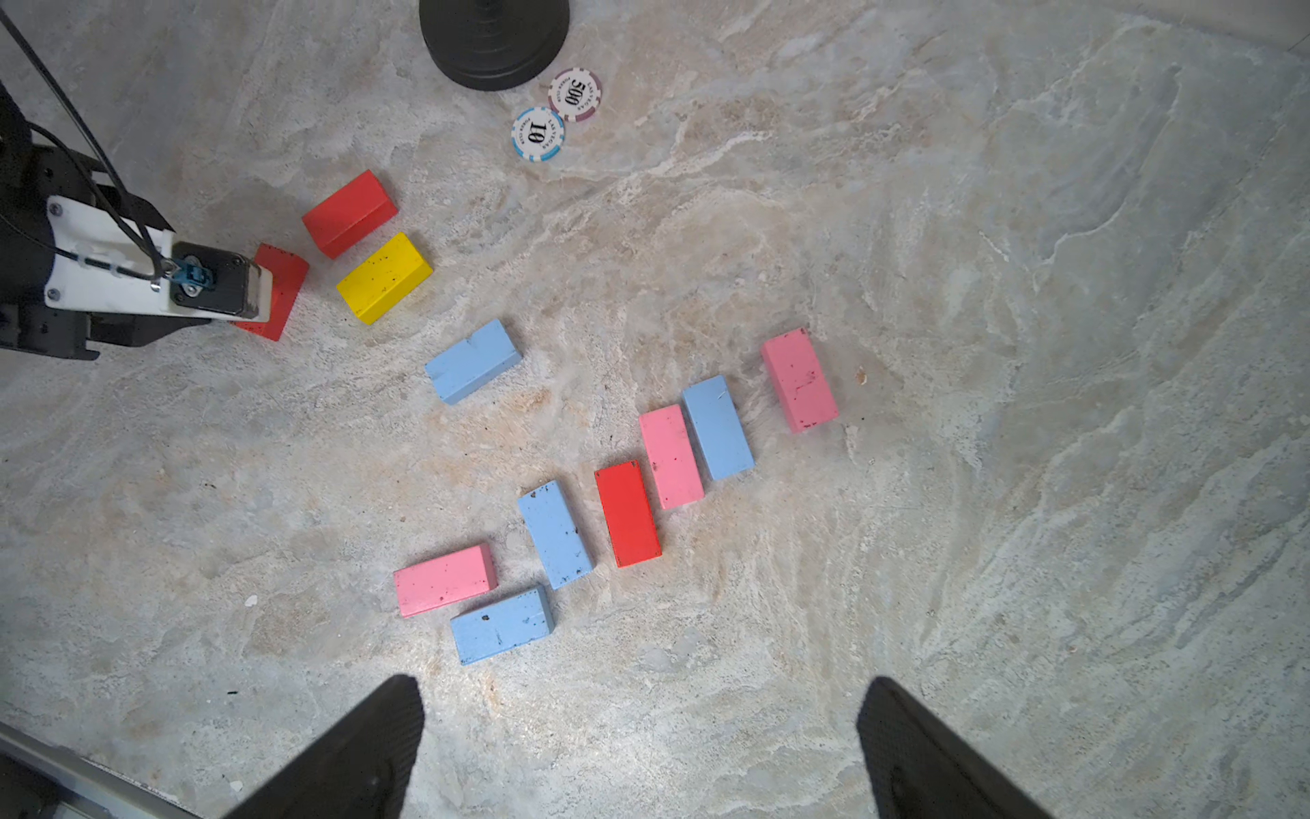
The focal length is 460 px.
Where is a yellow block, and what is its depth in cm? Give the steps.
Location: (384, 277)
Endpoints: (350, 308), (418, 251)
Size in the image = √((418 - 350)² + (308 - 251)²) = 89 px
Real size ≈ 6.1 cm
Depth = focal length × real size / size in the image = 460 × 6.1 / 89 = 31.5 cm
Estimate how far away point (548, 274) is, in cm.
33.6
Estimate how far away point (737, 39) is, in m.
0.35
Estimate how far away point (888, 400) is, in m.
0.31
